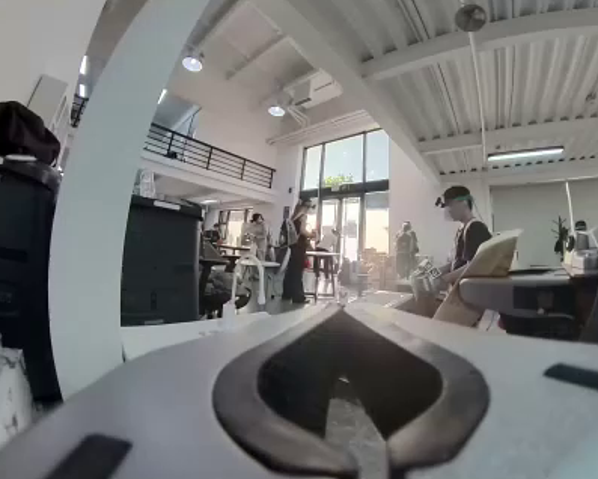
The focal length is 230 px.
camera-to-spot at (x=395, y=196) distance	4.74 meters
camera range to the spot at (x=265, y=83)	5.81 meters
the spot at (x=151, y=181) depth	0.97 meters
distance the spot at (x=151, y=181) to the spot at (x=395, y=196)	4.77 meters
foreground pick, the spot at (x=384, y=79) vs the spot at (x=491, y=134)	the spot at (x=384, y=79)
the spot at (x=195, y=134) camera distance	5.61 meters
